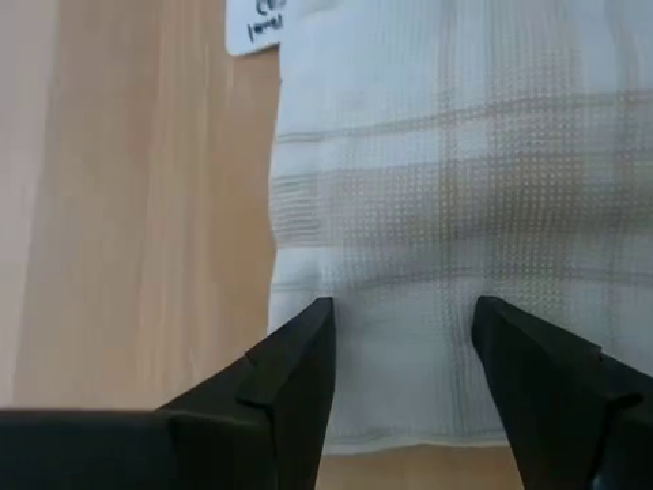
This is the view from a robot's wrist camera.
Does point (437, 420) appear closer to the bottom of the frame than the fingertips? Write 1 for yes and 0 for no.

1.

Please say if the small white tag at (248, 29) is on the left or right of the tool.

Left.

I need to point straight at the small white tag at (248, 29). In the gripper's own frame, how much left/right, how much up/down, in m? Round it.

0.05 m left, 0.07 m up.

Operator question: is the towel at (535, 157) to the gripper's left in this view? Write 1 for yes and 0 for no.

0

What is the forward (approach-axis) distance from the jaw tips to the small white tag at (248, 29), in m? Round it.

0.05 m.

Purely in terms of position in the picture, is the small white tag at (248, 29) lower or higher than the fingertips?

Higher.

